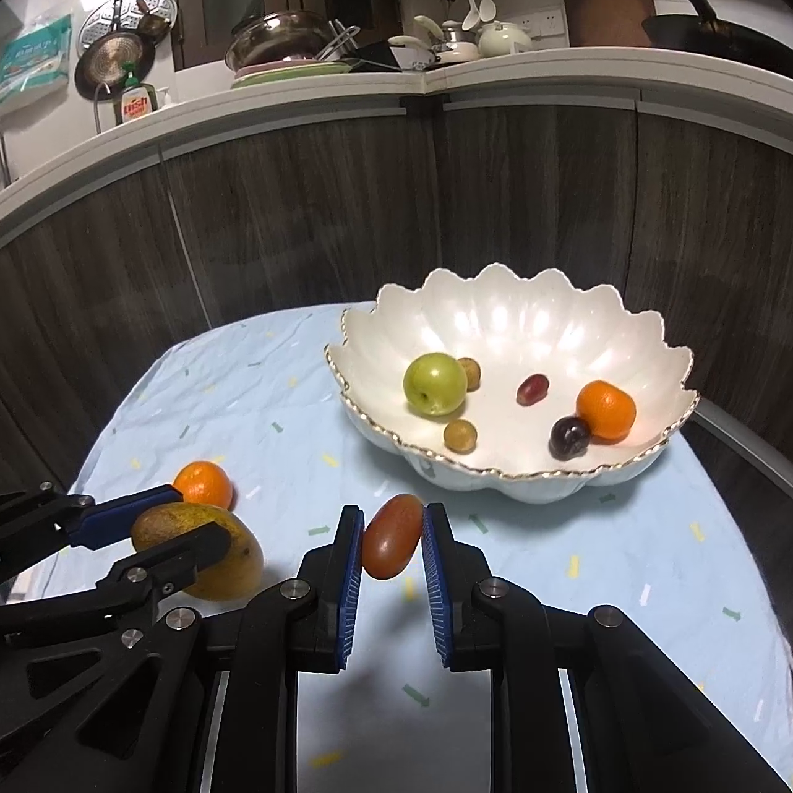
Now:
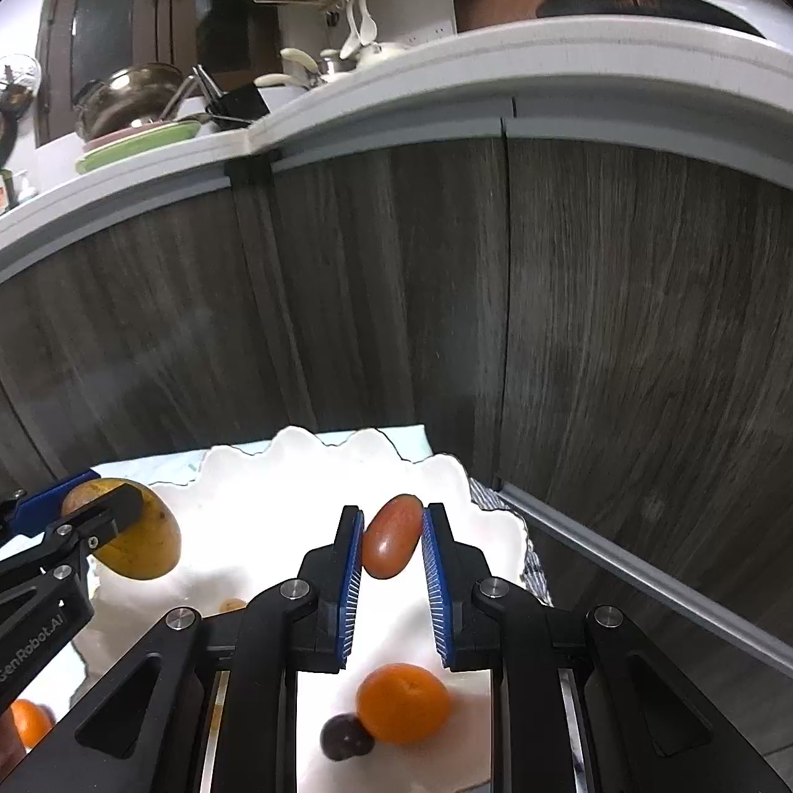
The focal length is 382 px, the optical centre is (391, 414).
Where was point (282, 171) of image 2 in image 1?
[453, 110]
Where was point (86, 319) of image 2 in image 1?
[277, 192]
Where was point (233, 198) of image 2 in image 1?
[407, 123]
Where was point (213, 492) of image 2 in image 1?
[434, 299]
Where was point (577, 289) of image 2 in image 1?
[678, 204]
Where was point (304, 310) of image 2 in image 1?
[457, 219]
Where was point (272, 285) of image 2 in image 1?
[430, 197]
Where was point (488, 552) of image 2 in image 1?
[640, 333]
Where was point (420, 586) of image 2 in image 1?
[591, 367]
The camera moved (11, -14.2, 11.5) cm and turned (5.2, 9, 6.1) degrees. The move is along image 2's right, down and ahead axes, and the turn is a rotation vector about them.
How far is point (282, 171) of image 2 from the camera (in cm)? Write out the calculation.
Match in image 1: (453, 110)
Lens distortion: too large to triangulate
Depth ~ 39.4 cm
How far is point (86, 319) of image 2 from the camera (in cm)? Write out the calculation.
Match in image 1: (277, 192)
Lens distortion: too large to triangulate
Depth ~ 35.6 cm
